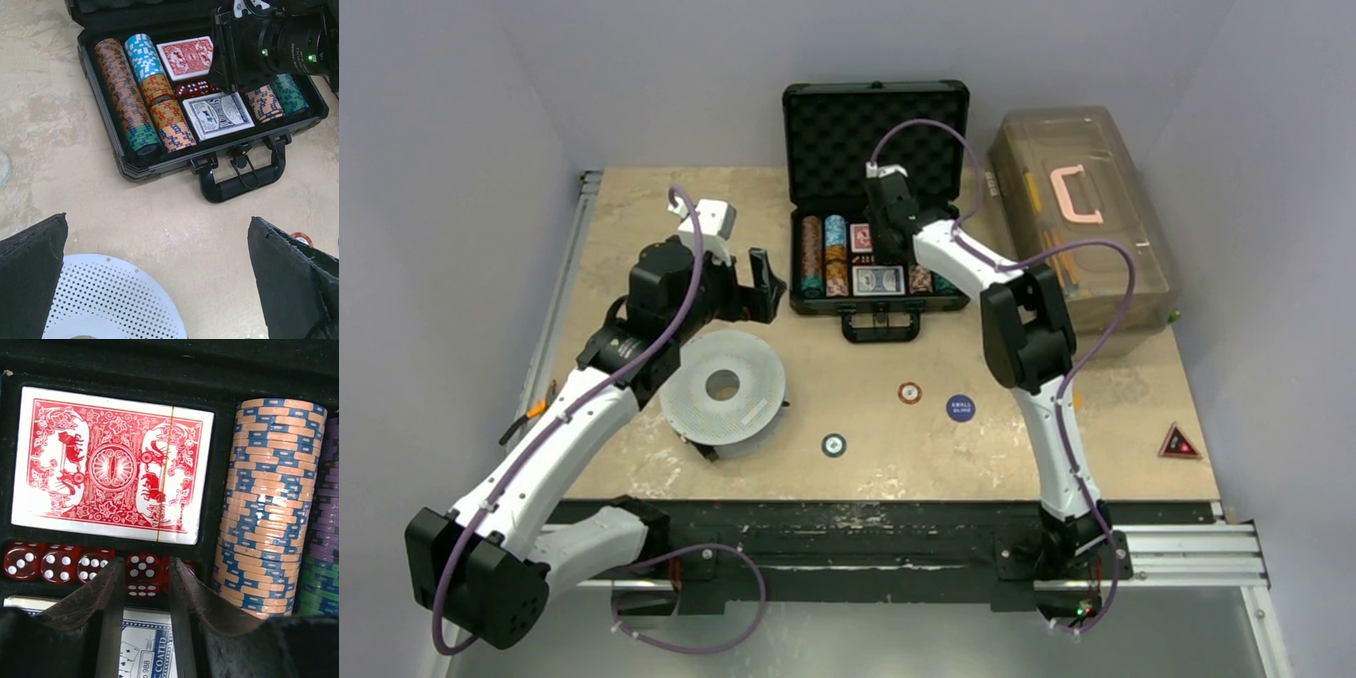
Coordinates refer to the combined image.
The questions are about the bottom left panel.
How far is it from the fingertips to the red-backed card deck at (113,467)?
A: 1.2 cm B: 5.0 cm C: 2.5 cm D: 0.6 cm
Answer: B: 5.0 cm
